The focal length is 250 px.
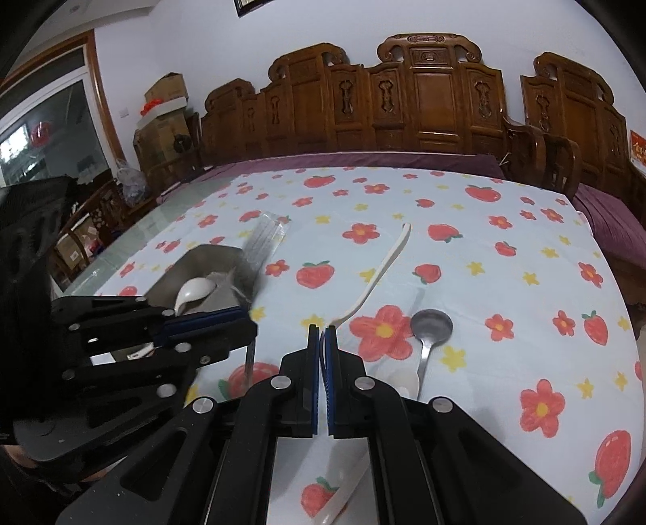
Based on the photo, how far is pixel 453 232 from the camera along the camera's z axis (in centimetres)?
33.3

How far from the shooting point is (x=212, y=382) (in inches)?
8.78

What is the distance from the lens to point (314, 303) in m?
0.28

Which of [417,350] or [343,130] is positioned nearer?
[417,350]

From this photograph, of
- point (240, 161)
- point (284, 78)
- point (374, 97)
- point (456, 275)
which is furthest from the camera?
point (240, 161)

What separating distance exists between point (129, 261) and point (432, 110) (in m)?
1.32

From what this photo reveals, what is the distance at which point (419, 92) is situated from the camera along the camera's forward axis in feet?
2.92

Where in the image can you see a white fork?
(376, 275)

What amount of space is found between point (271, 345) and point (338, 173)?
502mm

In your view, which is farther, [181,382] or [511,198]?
[511,198]

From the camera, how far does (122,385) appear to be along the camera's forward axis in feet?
0.22

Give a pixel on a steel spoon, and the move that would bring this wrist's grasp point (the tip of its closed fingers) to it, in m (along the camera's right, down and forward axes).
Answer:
(430, 327), offset (0.104, 0.017, 0.090)

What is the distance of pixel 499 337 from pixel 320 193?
1.462ft

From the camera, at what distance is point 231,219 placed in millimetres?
519

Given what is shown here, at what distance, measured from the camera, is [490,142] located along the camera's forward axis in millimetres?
824

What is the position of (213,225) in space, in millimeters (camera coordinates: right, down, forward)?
(-245, -105, 520)

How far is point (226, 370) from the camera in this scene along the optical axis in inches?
9.13

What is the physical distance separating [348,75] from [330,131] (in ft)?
1.13

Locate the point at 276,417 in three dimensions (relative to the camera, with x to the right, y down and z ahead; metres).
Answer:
(-0.014, 0.045, 0.067)
